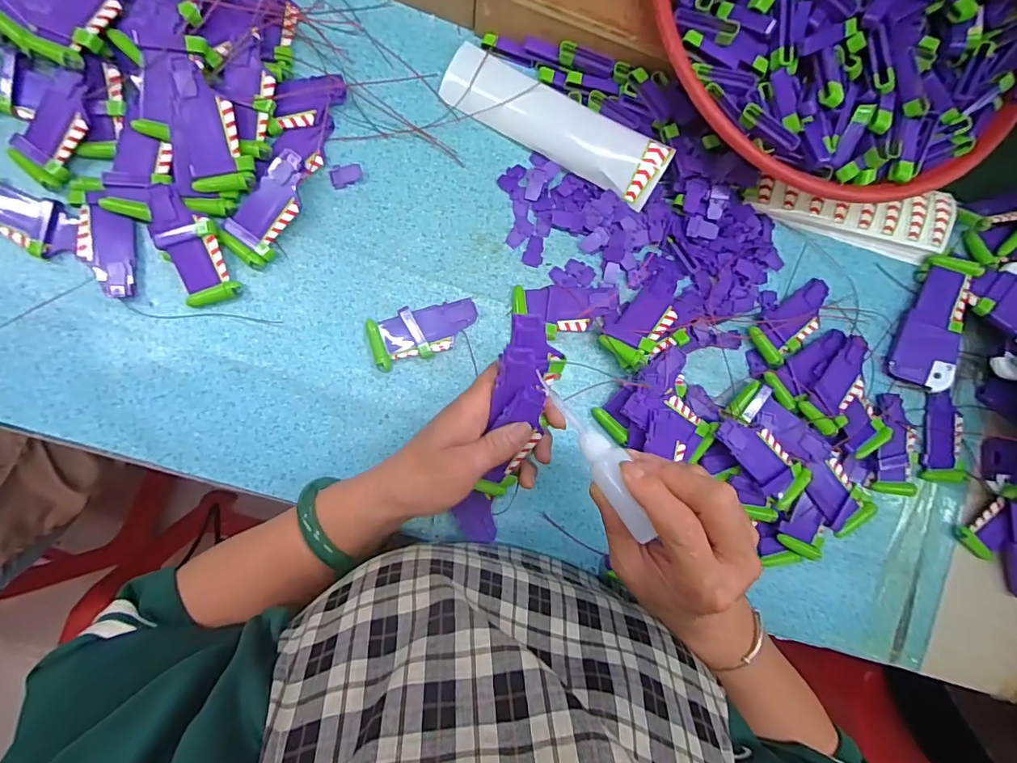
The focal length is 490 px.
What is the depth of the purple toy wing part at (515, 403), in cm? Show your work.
Edges: (544, 321), (486, 497)
Physical size ≈ 12.7 cm
Size in the image = √((544 − 486)² + (497 − 321)²) = 185 px
Depth = focal length × physical size ÷ size in the image = 490 × 12.7 ÷ 185 = 33.6 cm
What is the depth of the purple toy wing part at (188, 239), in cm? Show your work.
Edges: (157, 186), (223, 302)
Physical size ≈ 10.2 cm
Size in the image = √((223 − 157)² + (302 − 186)²) = 133 px
Depth = focal length × physical size ÷ size in the image = 490 × 10.2 ÷ 133 = 37.6 cm
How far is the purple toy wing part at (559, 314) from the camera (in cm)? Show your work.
Edges: (512, 304), (618, 304)
Physical size ≈ 9.1 cm
Size in the image = 618 − 512 = 106 px
Depth = focal length × physical size ÷ size in the image = 490 × 9.1 ÷ 106 = 42.1 cm
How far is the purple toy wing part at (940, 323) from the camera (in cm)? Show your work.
Edges: (950, 256), (916, 385)
Physical size ≈ 12.3 cm
Size in the image = √((950 − 916)² + (385 − 256)²) = 133 px
Depth = focal length × physical size ÷ size in the image = 490 × 12.3 ÷ 133 = 45.3 cm
